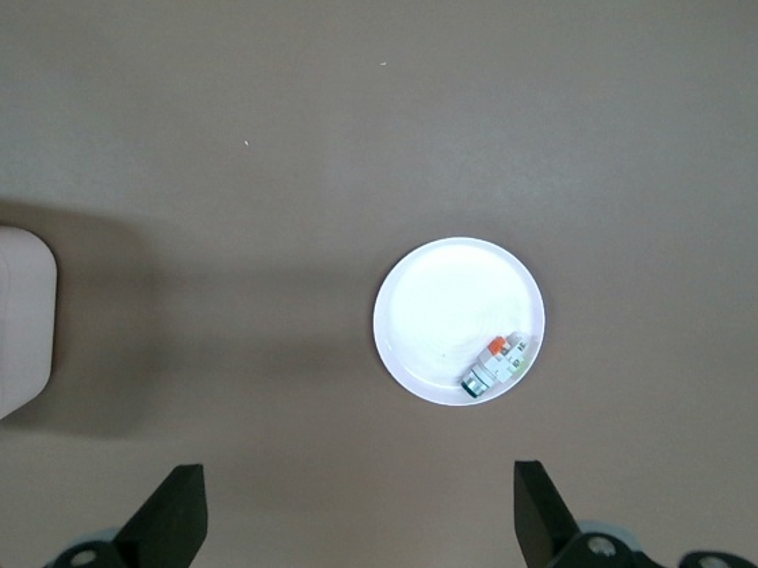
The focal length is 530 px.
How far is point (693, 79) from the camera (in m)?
0.547
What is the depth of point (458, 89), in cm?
54.9
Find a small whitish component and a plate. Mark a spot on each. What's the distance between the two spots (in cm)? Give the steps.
Small whitish component: at (501, 360), depth ~ 55.0 cm
Plate: at (459, 294), depth ~ 57.2 cm
Gap in the image plane ~ 8.1 cm
Depth gap = 57.2 - 55.0 = 2.2 cm
Total distance = sqrt(gap in the image plane**2 + depth gap**2) = sqrt(8.1**2 + 2.2**2) = 8.4 cm
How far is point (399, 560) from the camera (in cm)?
61.2
